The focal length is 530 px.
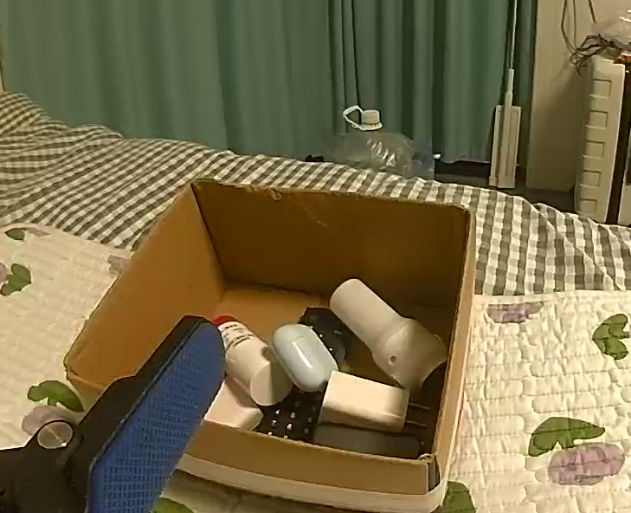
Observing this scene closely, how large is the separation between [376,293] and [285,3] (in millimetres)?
1809

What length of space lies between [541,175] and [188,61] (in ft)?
4.931

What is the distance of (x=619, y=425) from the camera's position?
0.297 m

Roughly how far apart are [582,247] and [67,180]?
614 millimetres

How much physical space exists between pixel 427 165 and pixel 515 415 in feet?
5.619

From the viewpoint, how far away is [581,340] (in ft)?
1.174

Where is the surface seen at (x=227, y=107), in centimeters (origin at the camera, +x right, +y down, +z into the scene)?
(-32.1, -50.2, 179.3)

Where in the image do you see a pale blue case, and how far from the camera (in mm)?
(301, 356), 338 mm

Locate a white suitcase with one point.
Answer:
(622,140)

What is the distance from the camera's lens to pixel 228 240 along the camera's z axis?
1.428ft

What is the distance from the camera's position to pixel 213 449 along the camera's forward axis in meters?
0.275

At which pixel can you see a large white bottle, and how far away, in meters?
(383, 330), 0.360 meters

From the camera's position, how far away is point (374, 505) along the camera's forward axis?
277 millimetres

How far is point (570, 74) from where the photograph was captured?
182.7 cm

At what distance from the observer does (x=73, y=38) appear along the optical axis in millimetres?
1206

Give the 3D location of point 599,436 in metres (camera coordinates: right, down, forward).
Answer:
(0.174, 0.124, 0.297)

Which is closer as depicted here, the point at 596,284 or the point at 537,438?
the point at 537,438

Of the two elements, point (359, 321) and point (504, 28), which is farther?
point (504, 28)

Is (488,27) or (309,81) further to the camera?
(309,81)

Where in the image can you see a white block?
(362, 399)

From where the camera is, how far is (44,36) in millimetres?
1127

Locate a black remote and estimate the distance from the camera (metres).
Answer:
(294, 422), 0.349 metres
